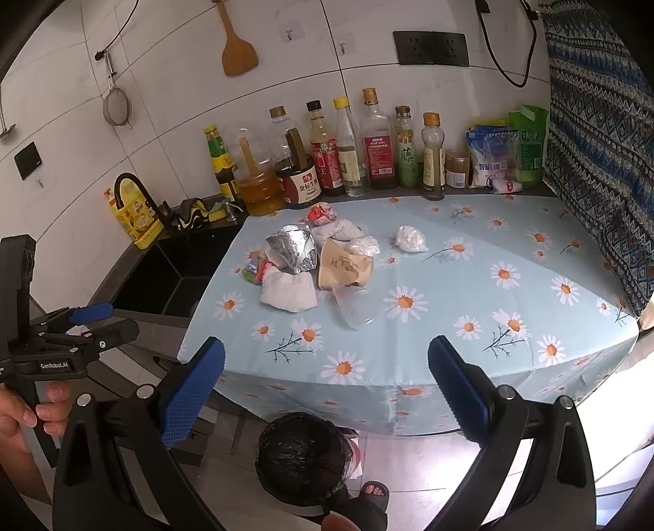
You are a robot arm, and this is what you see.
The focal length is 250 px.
The difference in camera distance, point (180, 157) minus point (448, 415), is 26.7 cm.
The range from the camera to point (359, 189) is 58.0 cm.
Point (254, 469) is at a depth of 86.6 cm.
The picture puts point (197, 178) at a depth of 70.8 cm.
The z-distance from the camera to point (510, 155) is 43.6 cm.
In this image, the depth of point (364, 337) is roughly 33.4 cm.
